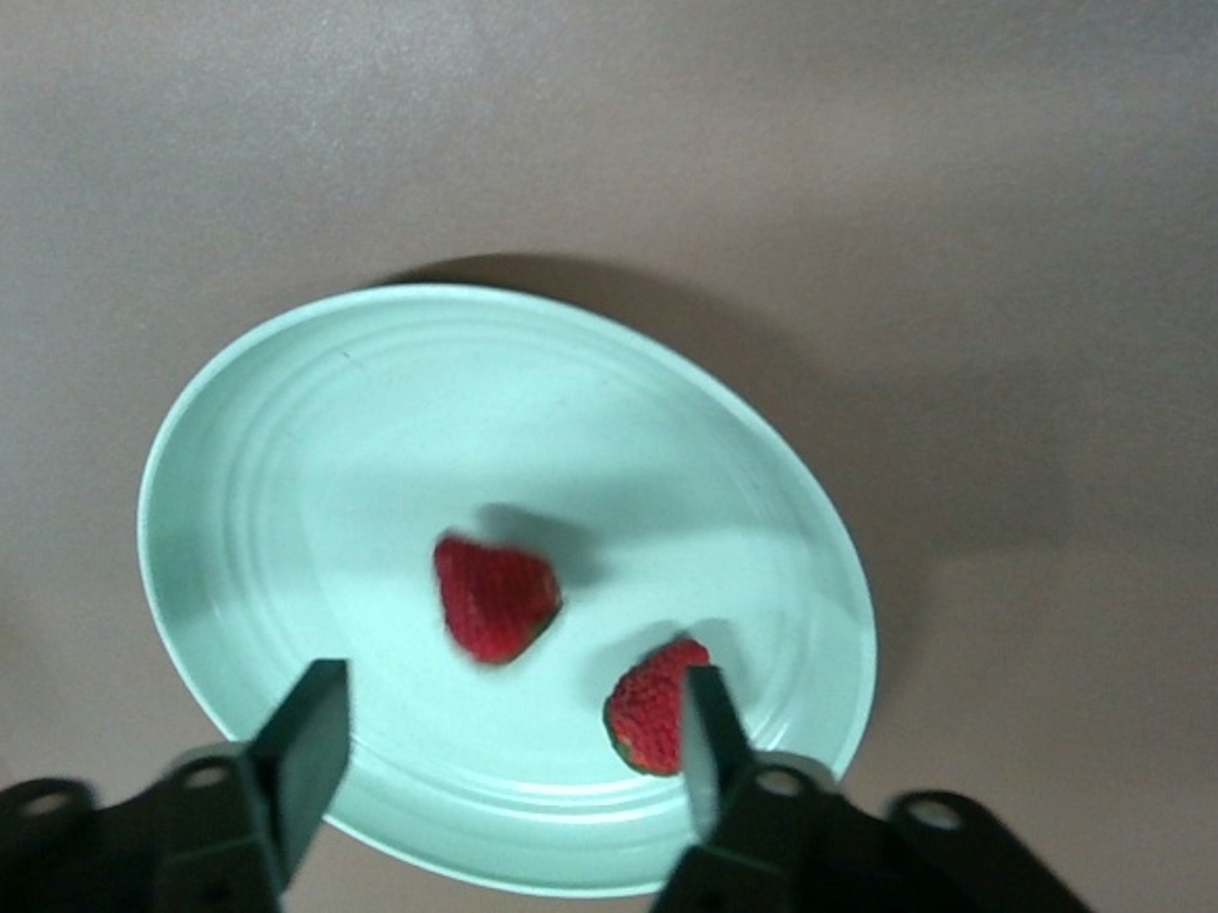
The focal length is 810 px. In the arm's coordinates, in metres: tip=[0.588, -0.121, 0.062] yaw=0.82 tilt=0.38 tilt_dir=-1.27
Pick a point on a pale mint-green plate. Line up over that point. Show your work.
Pale mint-green plate: at (382, 417)
Going straight down, the gripper lands at: (573, 556)
Offset right in the picture ≈ -0.051 m
Offset up in the picture ≈ 0.040 m
Picture right, in the arm's axes = (cos(yaw), sin(yaw)) = (cos(0.82), sin(0.82)) = (0.682, 0.731)
Picture up, in the arm's axes = (-sin(yaw), cos(yaw)) = (-0.731, 0.682)
Move = offset right * picture right + offset up * picture up = -0.051 * (0.682, 0.731) + 0.040 * (-0.731, 0.682) = (-0.064, -0.010) m
New position = tip + move = (0.588, -0.121) + (-0.064, -0.010) = (0.524, -0.131) m
Length of the move = sqrt((-0.064)^2 + (-0.010)^2) = 0.065 m
Lined up before the move (within 0.02 m)? 0.065 >= 0.02, so no
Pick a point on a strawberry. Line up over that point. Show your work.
Strawberry: at (498, 591)
Going straight down, the gripper lands at: (573, 556)
Offset right in the picture ≈ -0.016 m
Offset up in the picture ≈ 0.000 m
Picture right, in the arm's axes = (cos(yaw), sin(yaw)) = (cos(0.82), sin(0.82)) = (0.682, 0.731)
Picture up, in the arm's axes = (-sin(yaw), cos(yaw)) = (-0.731, 0.682)
Move = offset right * picture right + offset up * picture up = -0.016 * (0.682, 0.731) + 0.000 * (-0.731, 0.682) = (-0.011, -0.012) m
New position = tip + move = (0.588, -0.121) + (-0.011, -0.012) = (0.577, -0.133) m
Length of the move = sqrt((-0.011)^2 + (-0.012)^2) = 0.016 m
Lined up before the move (within 0.02 m)? 0.016 < 0.02, so yes
